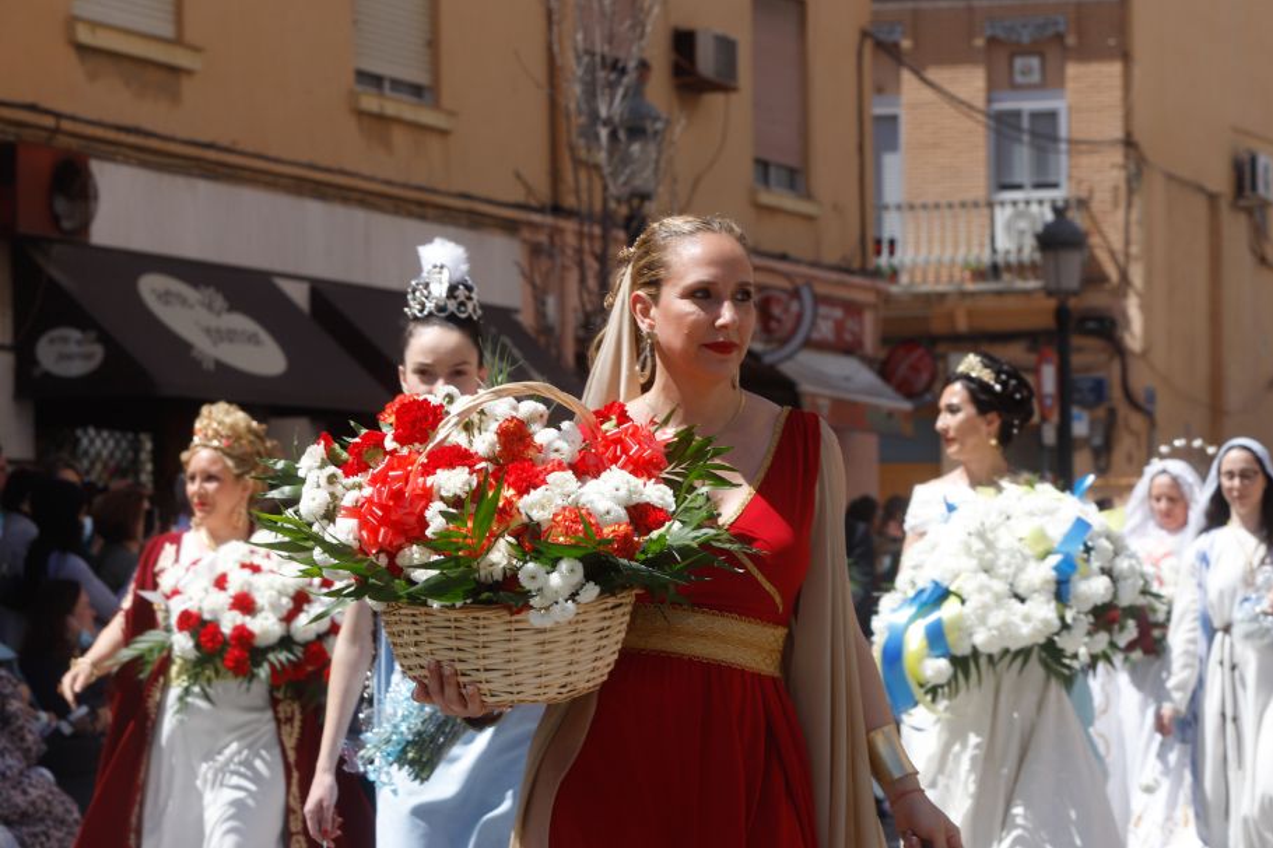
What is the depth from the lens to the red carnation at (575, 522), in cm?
455.9
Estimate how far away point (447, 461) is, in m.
4.684
